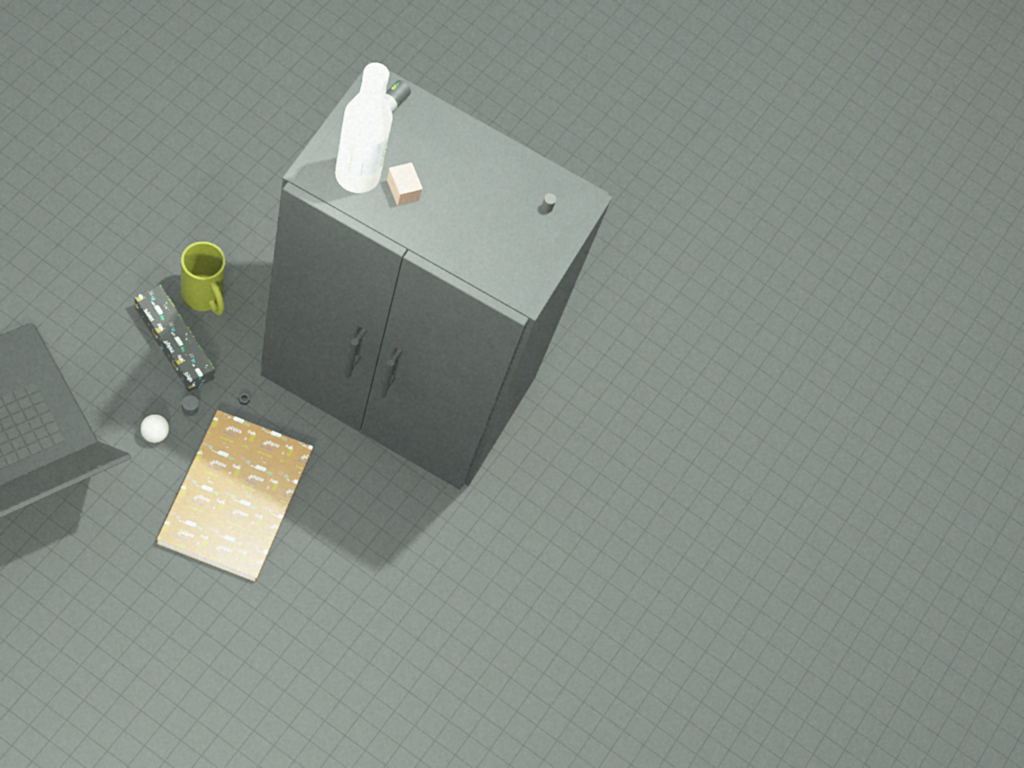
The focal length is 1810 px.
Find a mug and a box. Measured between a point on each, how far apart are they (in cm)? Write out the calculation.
Mug: at (203, 277), depth ~ 296.9 cm
Box: at (174, 338), depth ~ 287.4 cm
Offset across the image ~ 10.7 cm
Depth offset = 296.9 - 287.4 = 9.5 cm
Straight-line distance = sqrt(offset across the image**2 + depth offset**2) = sqrt(10.7**2 + 9.5**2) = 14.3 cm
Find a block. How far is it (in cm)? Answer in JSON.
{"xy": [404, 184], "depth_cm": 241.0}
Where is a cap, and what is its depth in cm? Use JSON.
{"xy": [190, 405], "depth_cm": 284.7}
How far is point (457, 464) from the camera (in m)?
2.816
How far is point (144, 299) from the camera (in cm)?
289.5
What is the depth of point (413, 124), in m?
2.490
